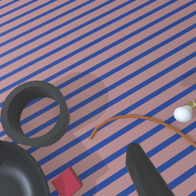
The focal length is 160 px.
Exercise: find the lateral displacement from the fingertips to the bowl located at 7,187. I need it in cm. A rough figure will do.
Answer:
10 centimeters left, more or less.
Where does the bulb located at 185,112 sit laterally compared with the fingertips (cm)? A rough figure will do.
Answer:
16 centimeters right or so.
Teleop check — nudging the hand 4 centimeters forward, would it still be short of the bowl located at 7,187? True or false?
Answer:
true
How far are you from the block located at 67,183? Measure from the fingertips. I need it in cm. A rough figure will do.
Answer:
Around 13 centimeters, I'd say.
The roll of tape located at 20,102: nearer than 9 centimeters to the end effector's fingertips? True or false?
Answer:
false
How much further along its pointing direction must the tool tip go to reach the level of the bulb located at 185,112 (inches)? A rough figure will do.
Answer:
Looks like 5 inches.
